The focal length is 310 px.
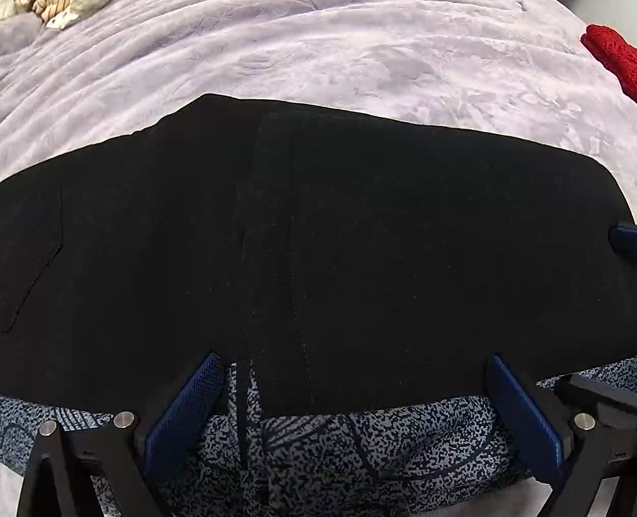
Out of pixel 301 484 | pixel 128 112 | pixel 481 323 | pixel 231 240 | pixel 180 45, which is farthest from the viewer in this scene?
pixel 180 45

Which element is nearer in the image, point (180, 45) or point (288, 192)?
point (288, 192)

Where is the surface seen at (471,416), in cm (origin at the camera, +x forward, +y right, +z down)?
(9.2, 5.3, 5.7)

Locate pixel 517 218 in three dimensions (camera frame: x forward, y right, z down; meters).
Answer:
(0.124, 0.092, -0.019)

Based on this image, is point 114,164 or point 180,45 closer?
point 114,164

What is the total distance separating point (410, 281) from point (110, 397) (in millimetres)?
129

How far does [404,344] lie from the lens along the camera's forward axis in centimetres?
10.1

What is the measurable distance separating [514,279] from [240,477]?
13.1 cm

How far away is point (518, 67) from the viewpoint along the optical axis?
0.239 m

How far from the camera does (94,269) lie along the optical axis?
118 millimetres

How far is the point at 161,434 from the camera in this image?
2.60 inches

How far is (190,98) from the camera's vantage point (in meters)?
0.196

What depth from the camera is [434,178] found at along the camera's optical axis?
0.426 feet

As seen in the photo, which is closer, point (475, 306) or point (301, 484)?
point (301, 484)

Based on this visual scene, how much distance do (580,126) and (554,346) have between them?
0.252 m

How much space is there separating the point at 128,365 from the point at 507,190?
185 mm

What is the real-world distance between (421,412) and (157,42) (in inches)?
15.03

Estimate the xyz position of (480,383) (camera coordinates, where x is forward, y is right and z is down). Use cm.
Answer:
(9.4, 5.7, 4.5)

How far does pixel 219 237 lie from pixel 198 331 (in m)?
0.040

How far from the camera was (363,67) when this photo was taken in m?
0.208

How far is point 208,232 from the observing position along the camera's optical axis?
12.8 centimetres

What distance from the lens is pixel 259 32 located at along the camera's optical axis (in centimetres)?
24.1

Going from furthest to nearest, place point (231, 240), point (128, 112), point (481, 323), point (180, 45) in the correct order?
1. point (180, 45)
2. point (128, 112)
3. point (231, 240)
4. point (481, 323)
